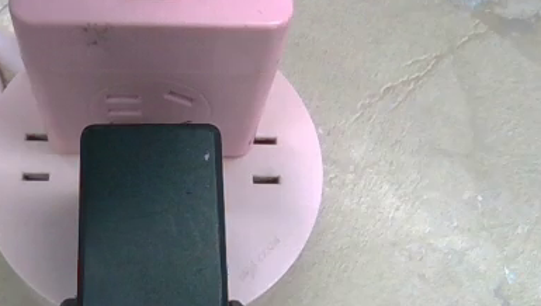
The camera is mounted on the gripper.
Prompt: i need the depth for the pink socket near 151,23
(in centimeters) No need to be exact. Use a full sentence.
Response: The picture puts the pink socket near 151,23 at a depth of 13 centimeters.

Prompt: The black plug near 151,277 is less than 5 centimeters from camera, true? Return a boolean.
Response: false

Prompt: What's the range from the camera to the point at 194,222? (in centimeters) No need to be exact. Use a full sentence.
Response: The point at 194,222 lies at roughly 12 centimeters from the camera.

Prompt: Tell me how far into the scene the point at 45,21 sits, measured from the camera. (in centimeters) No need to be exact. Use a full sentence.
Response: The camera sees the point at 45,21 at a depth of 12 centimeters.

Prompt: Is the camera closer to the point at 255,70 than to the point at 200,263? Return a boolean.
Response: false

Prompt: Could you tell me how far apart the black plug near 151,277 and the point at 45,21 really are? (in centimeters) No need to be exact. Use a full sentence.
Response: The segment joining the black plug near 151,277 and the point at 45,21 has a length of 6 centimeters.

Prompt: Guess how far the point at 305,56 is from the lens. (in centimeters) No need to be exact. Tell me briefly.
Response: The point at 305,56 is at a depth of 23 centimeters.

